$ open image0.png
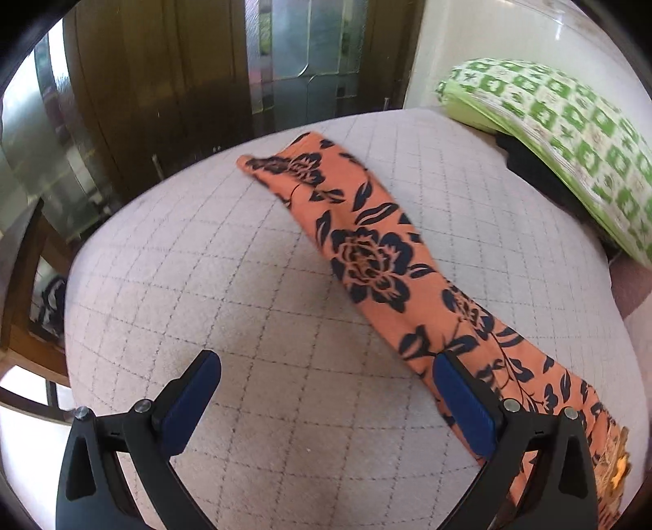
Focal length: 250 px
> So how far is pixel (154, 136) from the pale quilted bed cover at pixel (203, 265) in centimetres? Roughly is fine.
Approximately 53 cm.
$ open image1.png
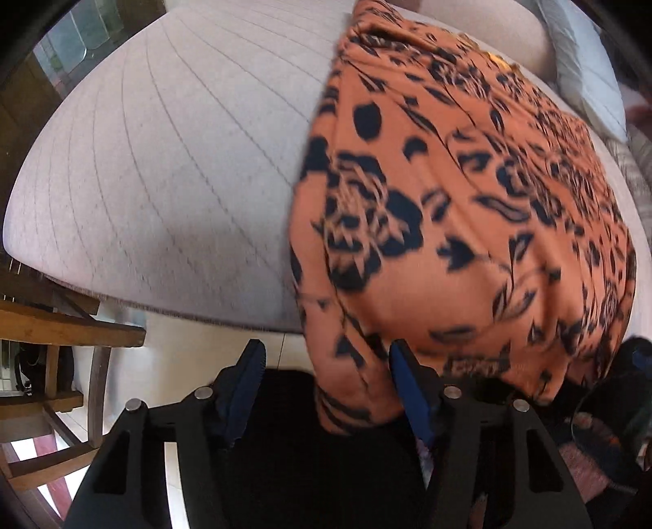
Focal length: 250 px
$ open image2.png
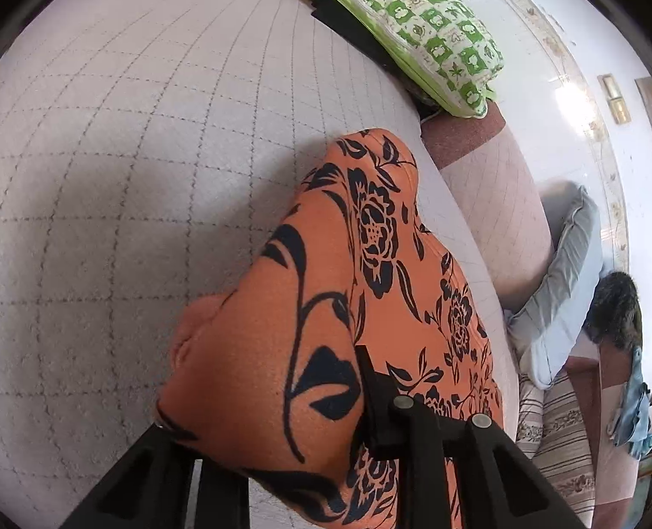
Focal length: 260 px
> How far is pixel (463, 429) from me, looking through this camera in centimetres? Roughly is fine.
Approximately 7 cm.
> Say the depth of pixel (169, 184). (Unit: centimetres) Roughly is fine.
Approximately 10 cm.
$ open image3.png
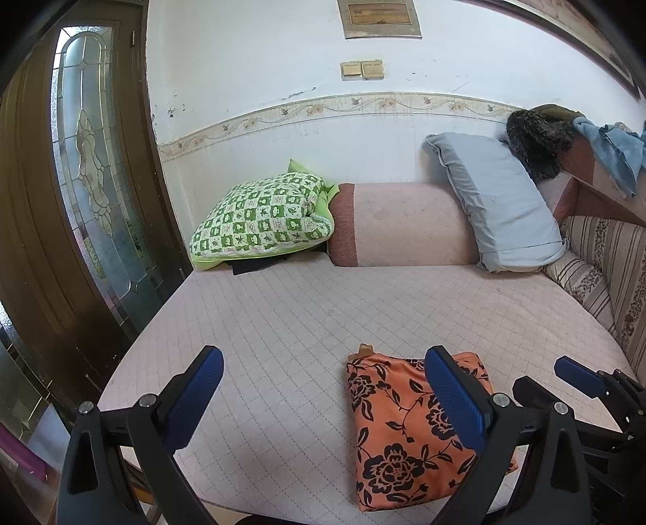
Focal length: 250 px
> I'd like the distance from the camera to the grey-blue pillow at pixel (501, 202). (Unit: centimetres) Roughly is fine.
Approximately 60 cm.
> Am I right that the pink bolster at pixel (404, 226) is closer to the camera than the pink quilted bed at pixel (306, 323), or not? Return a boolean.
False
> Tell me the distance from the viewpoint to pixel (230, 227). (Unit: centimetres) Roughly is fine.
Approximately 74 cm.
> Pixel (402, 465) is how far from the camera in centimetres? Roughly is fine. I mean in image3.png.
Approximately 23 cm.
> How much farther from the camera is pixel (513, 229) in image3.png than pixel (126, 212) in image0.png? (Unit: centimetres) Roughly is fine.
36 cm.
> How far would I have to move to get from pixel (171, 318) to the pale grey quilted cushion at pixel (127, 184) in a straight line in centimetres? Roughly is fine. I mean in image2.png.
Approximately 6 cm.
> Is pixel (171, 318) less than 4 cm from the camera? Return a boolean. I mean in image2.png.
False
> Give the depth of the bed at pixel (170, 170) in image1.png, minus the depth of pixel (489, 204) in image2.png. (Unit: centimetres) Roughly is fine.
-36 cm.
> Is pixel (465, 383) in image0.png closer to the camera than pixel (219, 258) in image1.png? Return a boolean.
True
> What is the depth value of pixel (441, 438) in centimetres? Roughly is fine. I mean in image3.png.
Approximately 26 cm.
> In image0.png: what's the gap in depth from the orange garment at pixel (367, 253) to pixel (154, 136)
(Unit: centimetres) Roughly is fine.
Approximately 24 cm.
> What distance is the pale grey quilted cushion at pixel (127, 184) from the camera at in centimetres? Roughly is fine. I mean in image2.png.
Approximately 9 cm.
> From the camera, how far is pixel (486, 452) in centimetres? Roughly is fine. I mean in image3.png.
Approximately 4 cm.
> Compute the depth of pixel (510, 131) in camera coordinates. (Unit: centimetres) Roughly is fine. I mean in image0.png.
Approximately 27 cm.
